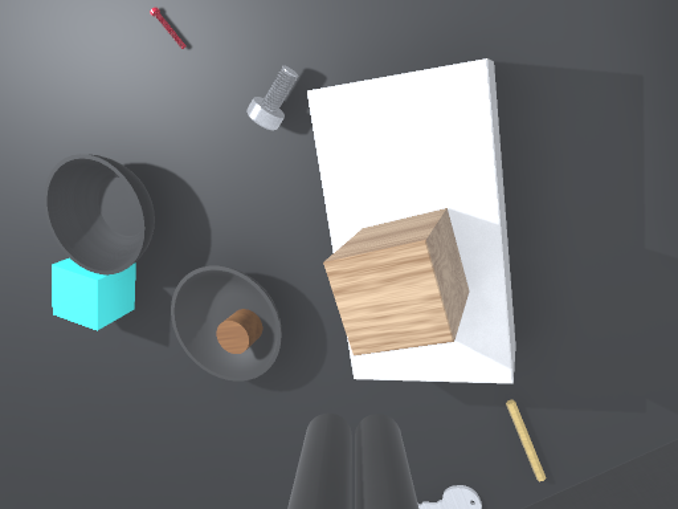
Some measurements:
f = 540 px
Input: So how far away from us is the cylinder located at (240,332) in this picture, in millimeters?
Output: The depth is 388 mm.
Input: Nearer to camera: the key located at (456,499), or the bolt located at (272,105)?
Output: The bolt is the nearer one.
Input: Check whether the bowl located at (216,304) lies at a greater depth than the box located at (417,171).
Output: Yes
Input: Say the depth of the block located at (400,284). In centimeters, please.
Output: About 23.9 cm.
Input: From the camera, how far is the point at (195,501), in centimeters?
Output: I'd say 49.5 cm.
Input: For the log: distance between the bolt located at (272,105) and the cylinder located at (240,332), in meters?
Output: Roughly 0.160 m.
